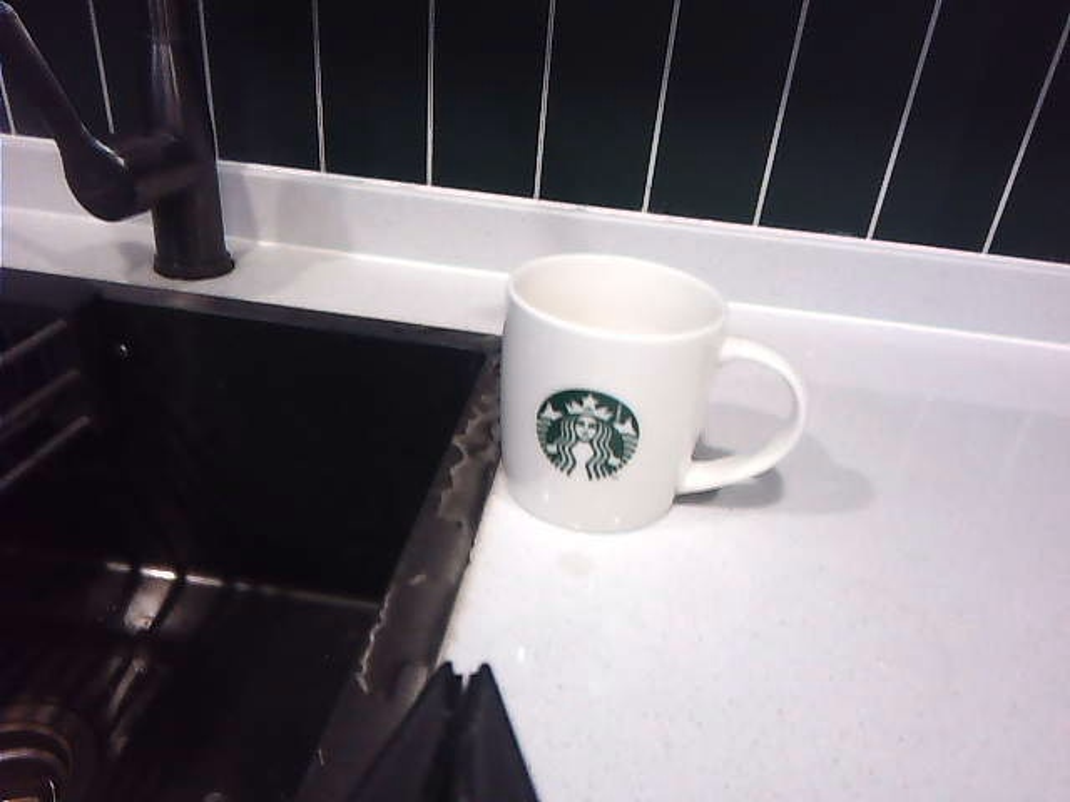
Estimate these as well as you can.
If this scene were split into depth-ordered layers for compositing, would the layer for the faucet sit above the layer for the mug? No.
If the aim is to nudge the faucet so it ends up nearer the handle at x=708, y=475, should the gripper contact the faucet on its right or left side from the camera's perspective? Left.
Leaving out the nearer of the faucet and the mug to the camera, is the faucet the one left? Yes.
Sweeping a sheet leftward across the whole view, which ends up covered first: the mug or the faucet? The mug.
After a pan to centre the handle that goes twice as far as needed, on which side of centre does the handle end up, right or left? Left.
